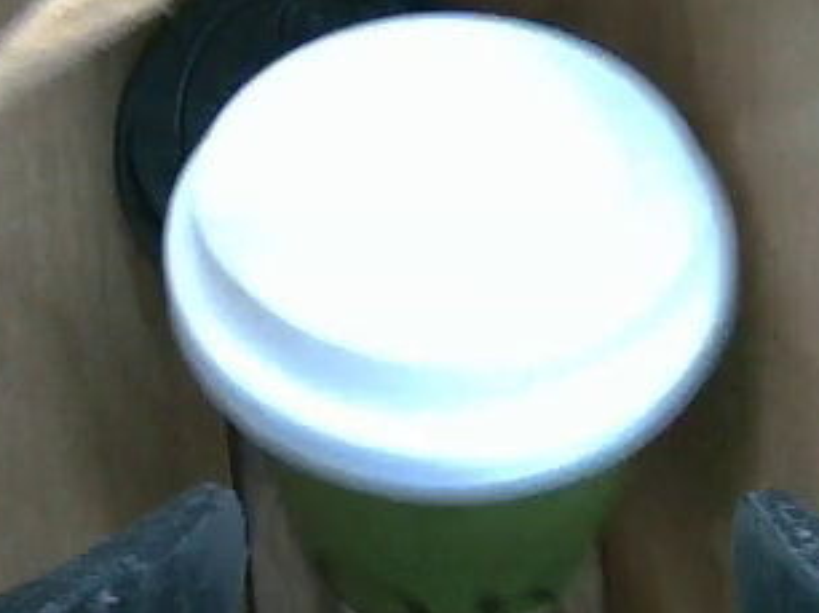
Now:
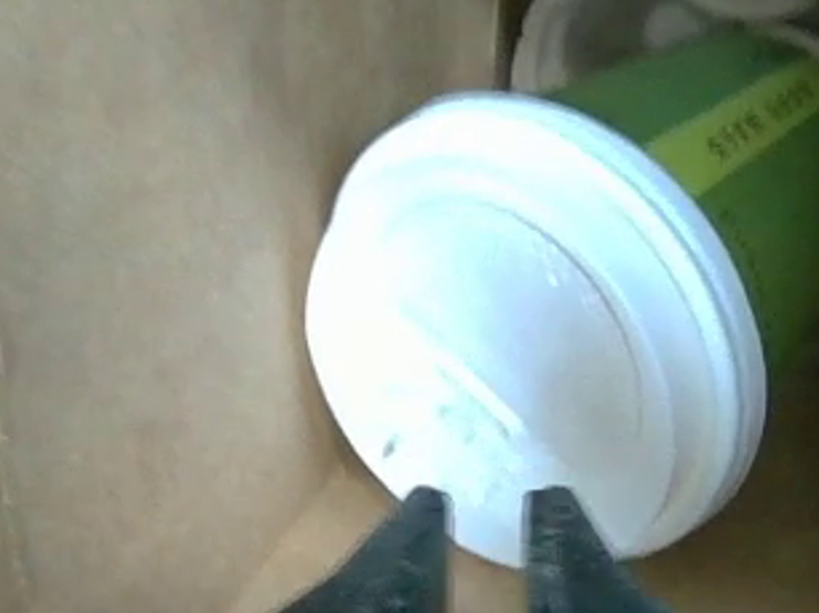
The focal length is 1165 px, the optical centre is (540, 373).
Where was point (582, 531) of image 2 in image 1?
on the gripper
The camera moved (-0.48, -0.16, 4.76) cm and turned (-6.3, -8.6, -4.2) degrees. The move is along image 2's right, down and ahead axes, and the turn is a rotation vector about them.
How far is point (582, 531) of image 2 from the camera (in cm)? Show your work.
Match in image 1: it moves with the camera, so can't triangulate
Depth ≈ 12.5 cm
